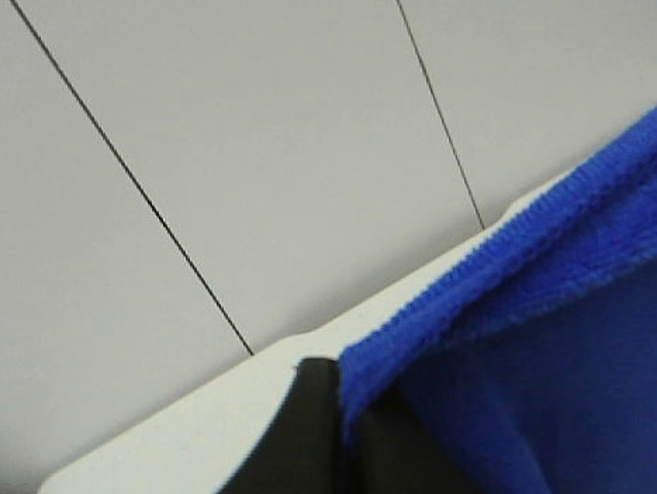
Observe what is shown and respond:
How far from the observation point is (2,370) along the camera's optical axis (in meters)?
0.854

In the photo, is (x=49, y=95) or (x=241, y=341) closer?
(x=49, y=95)

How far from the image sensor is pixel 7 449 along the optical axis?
0.909 m

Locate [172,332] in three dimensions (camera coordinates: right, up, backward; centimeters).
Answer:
(-20.3, -11.1, -90.9)

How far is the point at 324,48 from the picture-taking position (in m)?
0.805

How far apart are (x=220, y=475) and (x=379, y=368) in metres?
0.790

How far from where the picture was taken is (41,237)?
79.2 centimetres

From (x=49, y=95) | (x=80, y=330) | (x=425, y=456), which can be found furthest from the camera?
(x=80, y=330)

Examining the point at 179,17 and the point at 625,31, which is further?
the point at 625,31

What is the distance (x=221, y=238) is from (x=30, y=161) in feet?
0.779

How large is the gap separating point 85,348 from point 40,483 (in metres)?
0.213

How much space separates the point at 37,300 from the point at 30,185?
147mm

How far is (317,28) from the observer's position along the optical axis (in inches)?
31.17

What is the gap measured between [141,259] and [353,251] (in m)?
0.281

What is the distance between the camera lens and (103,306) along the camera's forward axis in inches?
33.79

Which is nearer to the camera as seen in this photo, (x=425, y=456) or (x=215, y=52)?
(x=425, y=456)

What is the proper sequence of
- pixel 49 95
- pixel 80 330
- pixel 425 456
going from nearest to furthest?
pixel 425 456, pixel 49 95, pixel 80 330

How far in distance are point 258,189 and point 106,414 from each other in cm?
36.5

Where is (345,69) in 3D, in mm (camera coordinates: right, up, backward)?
(20, 212, -825)

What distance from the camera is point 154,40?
2.410 feet

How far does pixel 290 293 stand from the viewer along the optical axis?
0.947 metres

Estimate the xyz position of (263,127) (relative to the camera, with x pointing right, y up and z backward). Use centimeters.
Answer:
(-7.7, 14.2, -82.2)

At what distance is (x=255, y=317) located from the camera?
0.946 m
